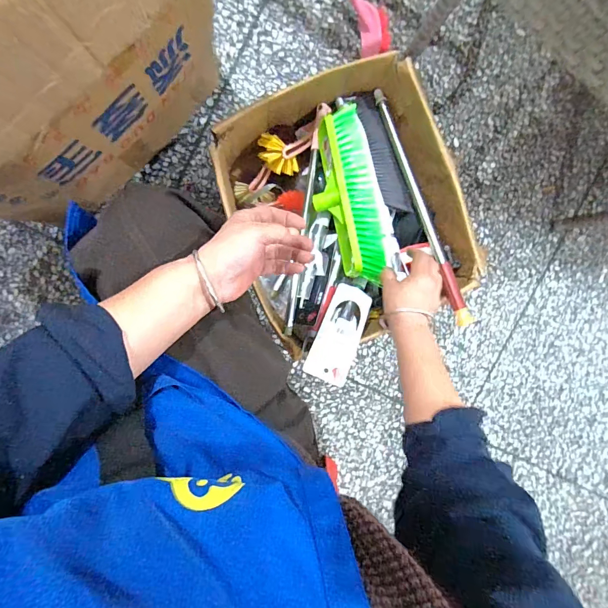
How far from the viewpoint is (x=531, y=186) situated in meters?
0.86

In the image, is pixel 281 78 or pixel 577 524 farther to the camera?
pixel 577 524

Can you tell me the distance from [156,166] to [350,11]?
0.52 metres

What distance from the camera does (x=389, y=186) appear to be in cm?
66.2

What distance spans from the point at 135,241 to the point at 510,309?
857 mm

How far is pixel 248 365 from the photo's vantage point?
0.40m

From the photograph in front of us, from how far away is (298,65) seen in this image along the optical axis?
0.78 meters

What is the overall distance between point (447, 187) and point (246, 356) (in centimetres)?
46.1

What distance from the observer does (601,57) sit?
0.48m

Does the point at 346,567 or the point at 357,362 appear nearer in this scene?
the point at 346,567

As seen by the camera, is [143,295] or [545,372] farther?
[545,372]

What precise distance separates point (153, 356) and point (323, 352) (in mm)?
325

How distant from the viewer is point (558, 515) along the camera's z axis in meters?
0.97

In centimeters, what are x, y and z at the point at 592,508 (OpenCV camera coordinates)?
(76.9, 54.6, 98.4)

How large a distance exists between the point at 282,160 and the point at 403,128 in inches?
9.06

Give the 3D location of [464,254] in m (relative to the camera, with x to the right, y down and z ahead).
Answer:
(0.284, -0.087, 0.653)

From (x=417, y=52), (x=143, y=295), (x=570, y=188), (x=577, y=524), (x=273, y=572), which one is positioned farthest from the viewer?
(x=577, y=524)

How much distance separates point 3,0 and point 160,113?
13.11 inches

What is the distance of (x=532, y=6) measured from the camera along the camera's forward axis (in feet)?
1.57

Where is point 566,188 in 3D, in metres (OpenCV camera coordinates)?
(0.619, -0.273, 0.869)

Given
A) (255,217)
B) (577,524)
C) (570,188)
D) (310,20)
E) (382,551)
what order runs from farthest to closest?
(577,524) > (570,188) > (310,20) > (255,217) > (382,551)

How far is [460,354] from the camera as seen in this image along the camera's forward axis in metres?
0.89

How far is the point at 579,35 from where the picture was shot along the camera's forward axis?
474mm
